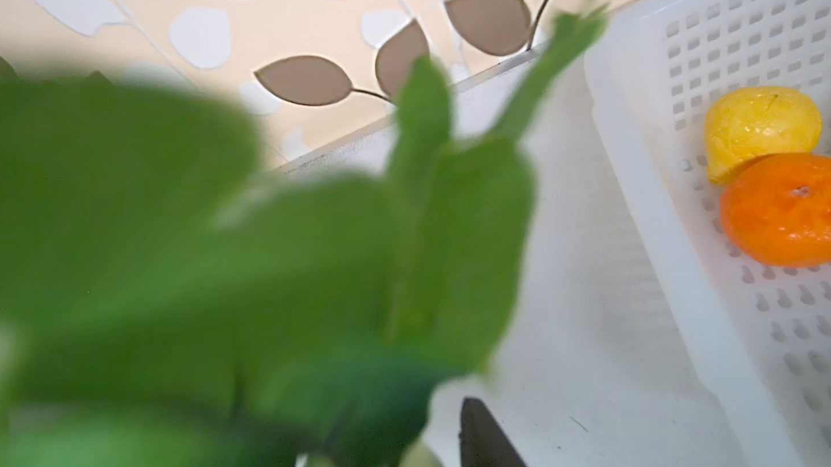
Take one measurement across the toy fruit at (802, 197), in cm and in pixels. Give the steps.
Physical size ~ 5.6 cm
Edges: (802, 153), (802, 266)
Size in pixels = 266 - 153 = 113 px
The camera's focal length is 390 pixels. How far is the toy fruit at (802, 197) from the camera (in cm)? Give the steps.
Distance from the camera = focal length * physical size / size in pixels = 390 * 5.6 / 113 = 19.3 cm
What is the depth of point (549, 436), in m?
0.245
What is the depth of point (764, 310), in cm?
22.1
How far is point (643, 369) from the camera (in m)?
0.237
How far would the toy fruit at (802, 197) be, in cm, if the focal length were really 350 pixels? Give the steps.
Distance from the camera = focal length * physical size / size in pixels = 350 * 5.6 / 113 = 17.3 cm
